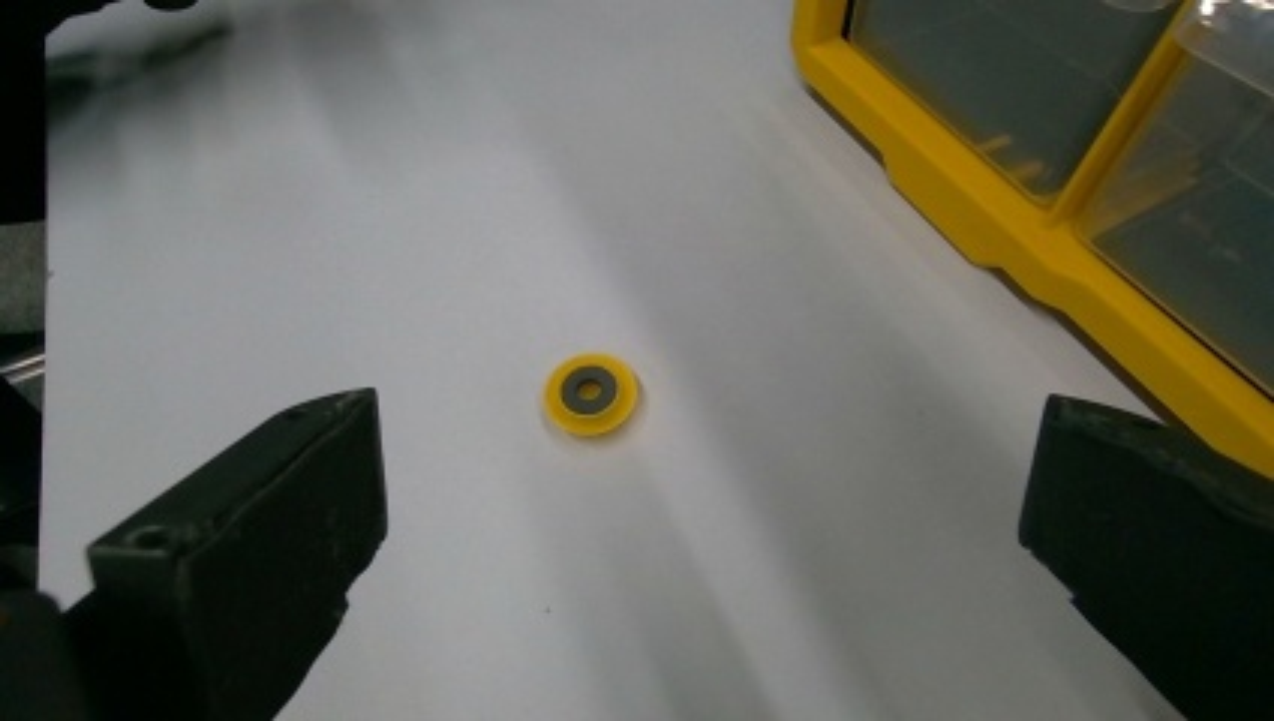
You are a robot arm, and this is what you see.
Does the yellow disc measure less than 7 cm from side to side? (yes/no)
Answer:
Yes
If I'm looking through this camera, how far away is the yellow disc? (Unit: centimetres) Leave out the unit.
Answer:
21.3
